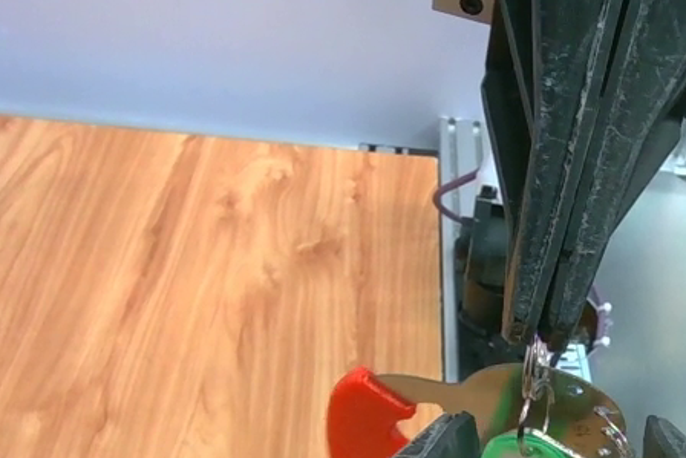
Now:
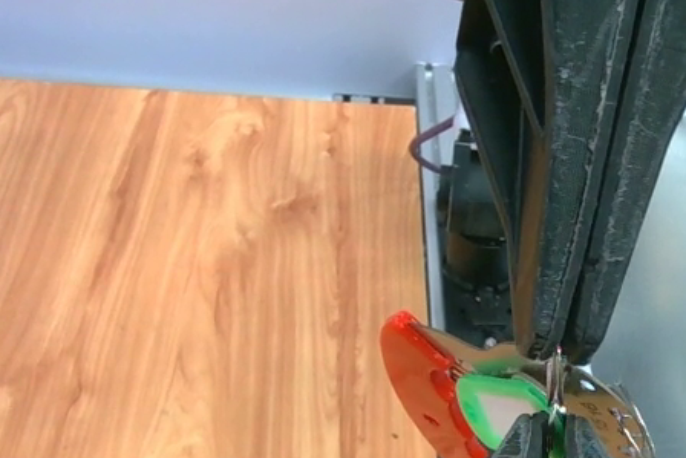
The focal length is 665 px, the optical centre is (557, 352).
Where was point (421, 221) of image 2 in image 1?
[439, 267]
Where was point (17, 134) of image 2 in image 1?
[62, 172]
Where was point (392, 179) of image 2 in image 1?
[413, 227]
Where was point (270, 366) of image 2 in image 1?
[288, 402]
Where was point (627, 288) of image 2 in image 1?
[635, 339]
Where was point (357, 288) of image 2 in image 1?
[375, 330]
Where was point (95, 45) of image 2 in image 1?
[140, 91]
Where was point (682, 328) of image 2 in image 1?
out of view
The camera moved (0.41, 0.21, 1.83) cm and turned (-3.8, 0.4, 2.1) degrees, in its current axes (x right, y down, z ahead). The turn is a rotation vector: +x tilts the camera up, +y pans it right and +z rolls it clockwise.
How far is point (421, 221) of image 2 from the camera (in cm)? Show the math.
Match in image 1: (439, 267)
Lens distortion: small
With the camera's turn undone = (439, 267) rotated by (3.8, -0.4, -2.1) degrees = (429, 226)
Shift in x = 429 - 421 = 8 px, too small to triangulate
Estimated depth ≈ 62.0 cm
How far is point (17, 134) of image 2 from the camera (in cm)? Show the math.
Match in image 1: (62, 172)
Lens distortion: too large to triangulate
Estimated depth ≈ 58.1 cm
